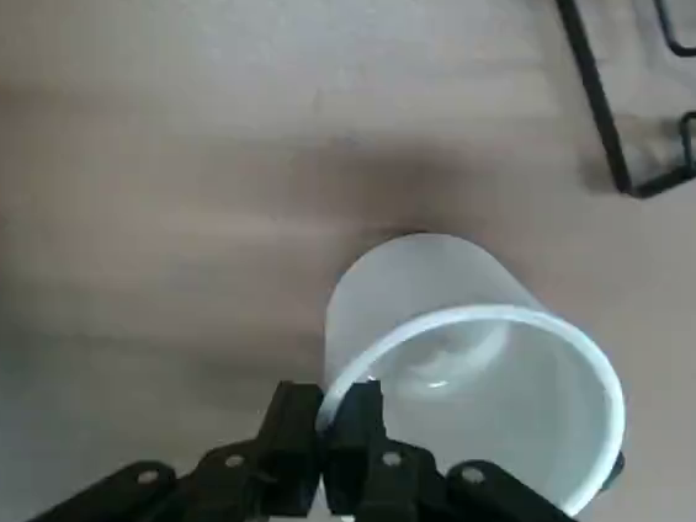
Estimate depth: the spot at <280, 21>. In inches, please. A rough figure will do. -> approximately 7 in
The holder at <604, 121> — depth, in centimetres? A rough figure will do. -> approximately 19 cm
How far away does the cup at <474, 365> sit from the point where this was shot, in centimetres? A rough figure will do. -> approximately 21 cm
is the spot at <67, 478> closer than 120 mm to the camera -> no
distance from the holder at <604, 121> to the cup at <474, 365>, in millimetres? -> approximately 115 mm
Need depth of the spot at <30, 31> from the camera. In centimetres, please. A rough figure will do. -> approximately 19 cm
